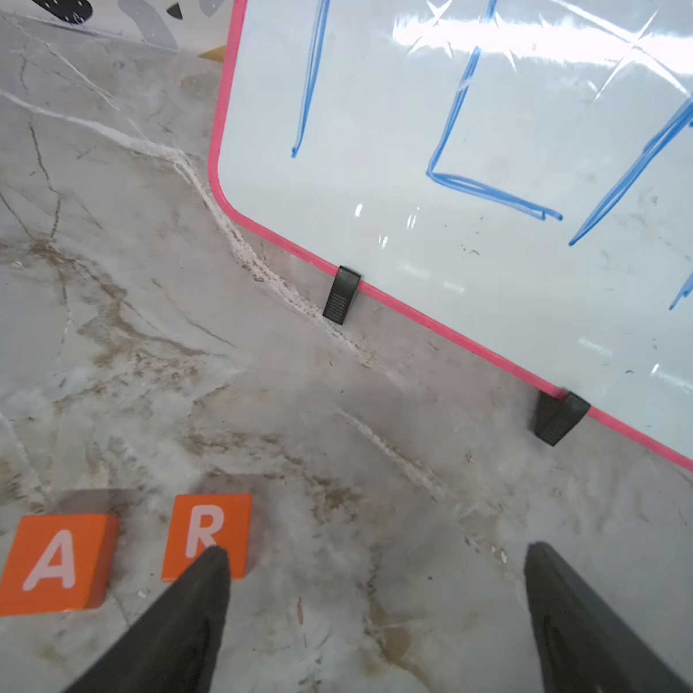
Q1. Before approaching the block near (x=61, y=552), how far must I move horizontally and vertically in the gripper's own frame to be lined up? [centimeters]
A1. You'd move 11.7 cm to the left and 3.9 cm down.

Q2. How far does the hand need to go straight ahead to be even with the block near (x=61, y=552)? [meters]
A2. About 0.032 m, forward only.

